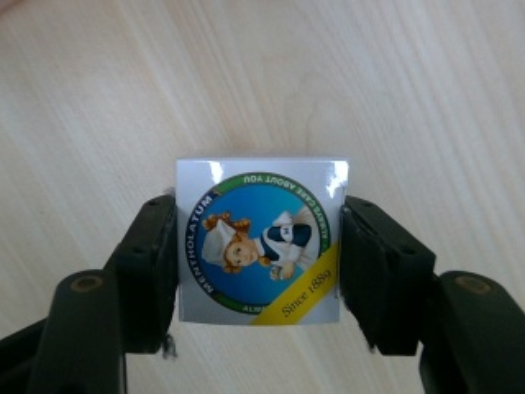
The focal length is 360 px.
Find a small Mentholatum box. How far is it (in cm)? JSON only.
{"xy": [260, 206], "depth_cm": 9.4}
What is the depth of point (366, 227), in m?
0.084
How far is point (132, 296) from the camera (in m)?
0.074
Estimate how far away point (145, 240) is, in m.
0.078
